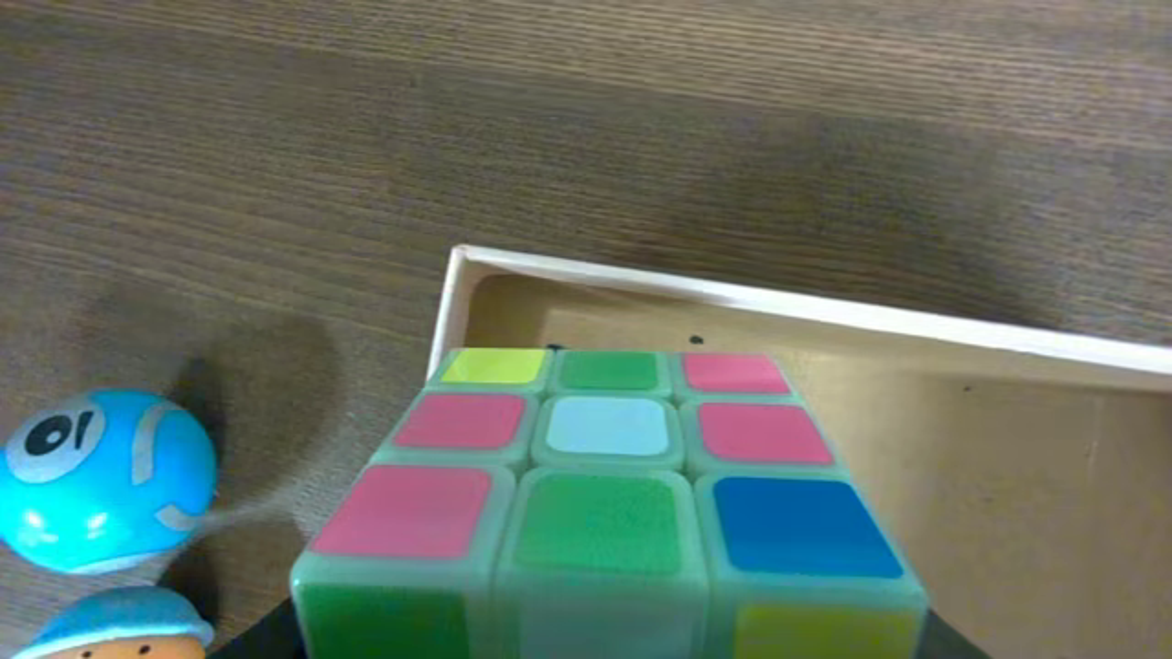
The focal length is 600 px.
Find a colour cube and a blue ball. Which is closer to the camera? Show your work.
Colour cube: at (619, 564), depth: about 5.9 cm
Blue ball: at (107, 465), depth: about 18.0 cm
Comparison: 5.9 < 18.0
Closer: colour cube
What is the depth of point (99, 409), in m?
0.187
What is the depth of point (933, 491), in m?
0.194
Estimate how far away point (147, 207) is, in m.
0.243
